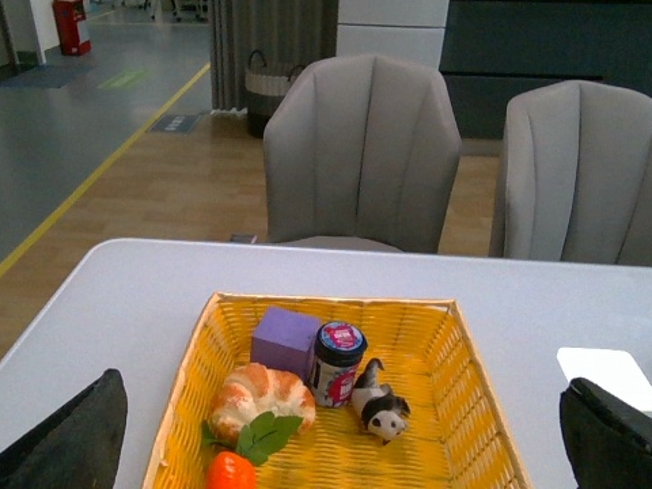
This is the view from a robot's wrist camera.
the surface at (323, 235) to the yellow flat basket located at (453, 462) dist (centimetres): 83.1
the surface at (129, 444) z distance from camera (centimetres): 49.3
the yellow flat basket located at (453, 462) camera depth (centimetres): 48.5
